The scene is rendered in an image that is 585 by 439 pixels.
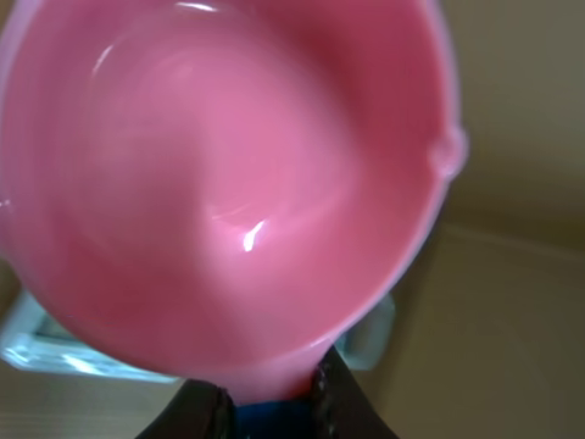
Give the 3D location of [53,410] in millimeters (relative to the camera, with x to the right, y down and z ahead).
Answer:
(-177, 141, 280)

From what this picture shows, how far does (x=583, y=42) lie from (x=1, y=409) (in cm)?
62.3

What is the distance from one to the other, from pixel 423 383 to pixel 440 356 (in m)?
0.069

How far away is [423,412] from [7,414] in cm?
81.1

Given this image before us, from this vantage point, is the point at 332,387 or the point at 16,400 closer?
the point at 332,387

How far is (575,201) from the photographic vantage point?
71.5 cm

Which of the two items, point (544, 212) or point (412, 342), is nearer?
point (544, 212)

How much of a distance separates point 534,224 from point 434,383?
0.396 m

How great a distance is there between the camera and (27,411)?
0.870ft

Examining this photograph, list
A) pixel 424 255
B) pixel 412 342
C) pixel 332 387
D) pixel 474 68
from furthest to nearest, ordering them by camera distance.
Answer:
pixel 424 255, pixel 412 342, pixel 474 68, pixel 332 387

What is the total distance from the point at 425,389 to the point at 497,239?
37.4 cm

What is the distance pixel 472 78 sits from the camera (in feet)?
1.781

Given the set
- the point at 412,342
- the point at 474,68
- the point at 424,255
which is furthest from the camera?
the point at 424,255

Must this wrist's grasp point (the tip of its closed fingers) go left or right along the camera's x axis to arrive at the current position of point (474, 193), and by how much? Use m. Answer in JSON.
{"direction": "right", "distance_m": 0.375}

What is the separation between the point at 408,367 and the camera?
905mm

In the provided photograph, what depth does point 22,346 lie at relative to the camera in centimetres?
23.7

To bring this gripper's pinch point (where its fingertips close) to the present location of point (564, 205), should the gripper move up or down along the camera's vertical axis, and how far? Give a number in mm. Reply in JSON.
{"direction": "up", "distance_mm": 59}

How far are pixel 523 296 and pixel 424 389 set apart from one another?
0.943 feet

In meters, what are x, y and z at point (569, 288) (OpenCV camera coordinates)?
(0.560, 0.139, 0.823)

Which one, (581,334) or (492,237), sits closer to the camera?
(581,334)

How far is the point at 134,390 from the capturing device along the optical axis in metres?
0.340

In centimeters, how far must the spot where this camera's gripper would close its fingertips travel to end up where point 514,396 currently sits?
87.6

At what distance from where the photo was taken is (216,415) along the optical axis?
0.222 ft

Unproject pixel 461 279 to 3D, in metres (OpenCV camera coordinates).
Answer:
(0.387, 0.139, 0.928)

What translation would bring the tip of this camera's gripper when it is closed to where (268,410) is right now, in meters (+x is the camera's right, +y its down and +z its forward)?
(0.003, -0.006, -0.038)

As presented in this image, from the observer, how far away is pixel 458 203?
886 mm

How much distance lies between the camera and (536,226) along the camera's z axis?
849mm
